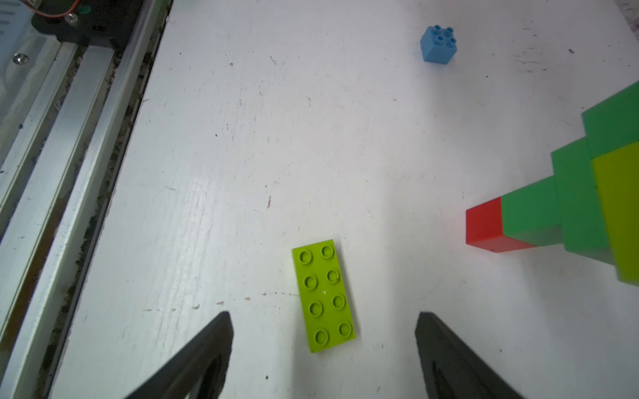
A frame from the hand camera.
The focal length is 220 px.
Q1. Does the small blue brick located at (438, 45) measure less than 0.019 metres from side to side?
A1. No

Q2. What's the depth to the loose oblong lime brick located at (323, 293) (meters)? Leave out the unit.
A2. 0.157

Q3. In the actual world, the loose oblong lime brick located at (323, 293) is how far from the small blue brick located at (438, 45) (meters)? Leave out the unit.
A3. 0.285

Q4. What does the loose oblong lime brick located at (323, 293) measure across (meters)? Leave out the unit.
A4. 0.032

